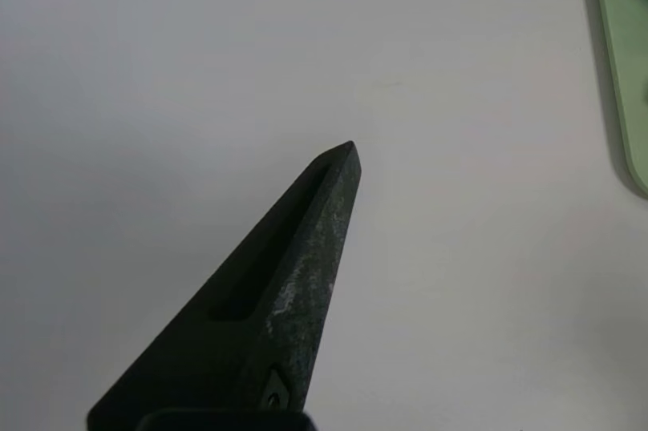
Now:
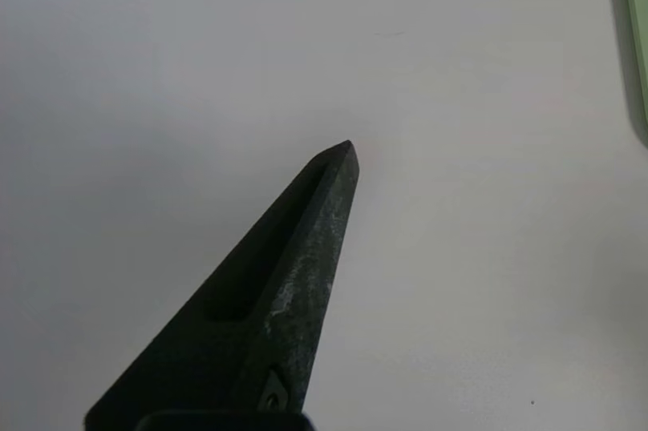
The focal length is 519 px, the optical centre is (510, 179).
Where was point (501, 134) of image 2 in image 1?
[490, 175]
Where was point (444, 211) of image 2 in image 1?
[436, 248]
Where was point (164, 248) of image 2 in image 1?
[170, 282]
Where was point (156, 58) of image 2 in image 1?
[171, 105]
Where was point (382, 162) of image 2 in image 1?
[378, 201]
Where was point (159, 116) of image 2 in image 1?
[172, 158]
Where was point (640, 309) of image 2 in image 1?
[622, 342]
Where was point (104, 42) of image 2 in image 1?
[124, 90]
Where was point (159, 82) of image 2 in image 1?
[173, 127]
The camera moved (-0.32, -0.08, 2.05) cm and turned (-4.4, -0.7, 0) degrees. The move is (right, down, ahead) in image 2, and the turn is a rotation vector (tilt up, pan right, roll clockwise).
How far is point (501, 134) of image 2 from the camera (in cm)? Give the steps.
Match in image 1: (490, 175)
Lens distortion: small
Corrected for the turn = (490, 175) rotated by (4.4, 0.7, 0) degrees = (496, 135)
Shift in x = 496 − 501 = -5 px, too small to triangulate
Depth by eye ≈ 30.2 cm
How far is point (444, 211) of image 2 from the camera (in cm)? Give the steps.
Match in image 1: (436, 248)
Lens distortion: small
Corrected for the turn = (436, 248) rotated by (4.4, 0.7, 0) degrees = (443, 208)
Shift in y = 208 − 211 = -3 px, too small to triangulate
Depth by eye ≈ 28.8 cm
